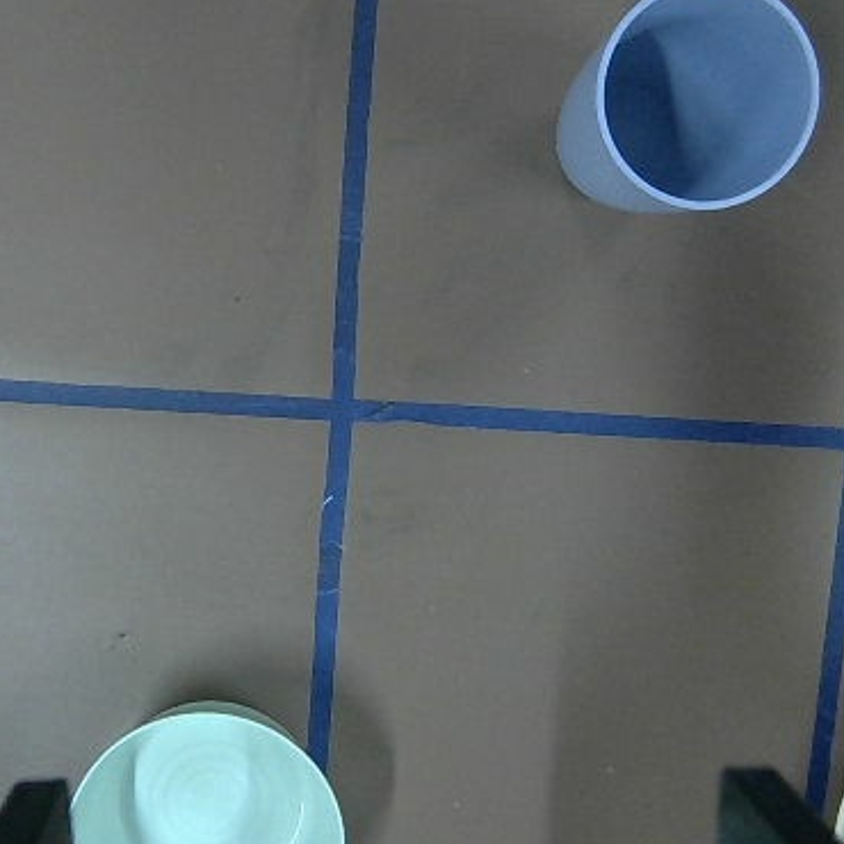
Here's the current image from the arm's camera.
sideways and up-down end effector shift to the mint-green bowl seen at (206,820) (meters): left: 0.062, down: 0.160
gripper advance to level with the mint-green bowl (meters): 0.311
